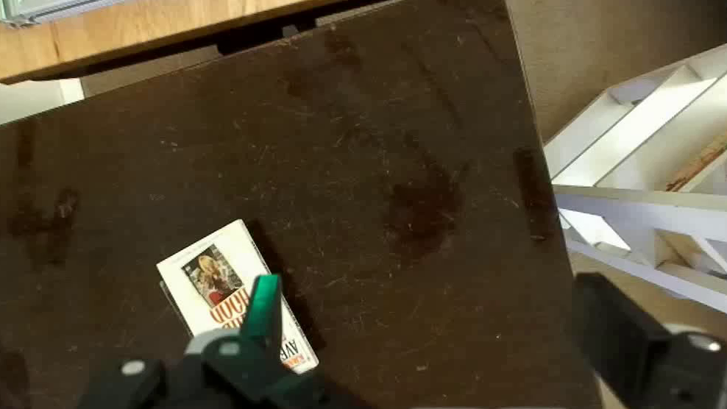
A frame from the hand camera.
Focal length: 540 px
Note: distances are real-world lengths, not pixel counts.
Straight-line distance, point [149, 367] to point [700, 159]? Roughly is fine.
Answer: 81 centimetres
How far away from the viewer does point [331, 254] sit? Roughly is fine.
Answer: 61 centimetres
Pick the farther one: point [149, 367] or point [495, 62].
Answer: point [495, 62]
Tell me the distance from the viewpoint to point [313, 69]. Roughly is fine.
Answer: 60 centimetres
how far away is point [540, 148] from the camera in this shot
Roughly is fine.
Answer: 58 centimetres
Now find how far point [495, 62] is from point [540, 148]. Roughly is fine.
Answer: 10 centimetres
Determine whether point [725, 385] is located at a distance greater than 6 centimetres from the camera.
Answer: yes
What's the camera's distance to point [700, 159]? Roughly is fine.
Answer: 75 centimetres
